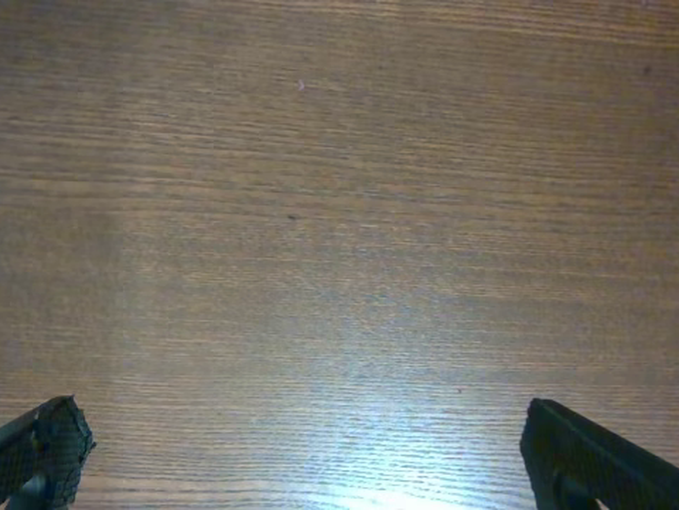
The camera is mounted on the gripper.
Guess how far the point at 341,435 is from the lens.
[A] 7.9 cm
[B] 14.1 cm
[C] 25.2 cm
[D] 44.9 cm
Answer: C
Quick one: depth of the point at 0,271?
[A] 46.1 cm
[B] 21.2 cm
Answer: B
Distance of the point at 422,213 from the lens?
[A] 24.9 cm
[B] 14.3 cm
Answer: A
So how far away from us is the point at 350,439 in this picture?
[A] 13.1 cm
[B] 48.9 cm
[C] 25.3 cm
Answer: C
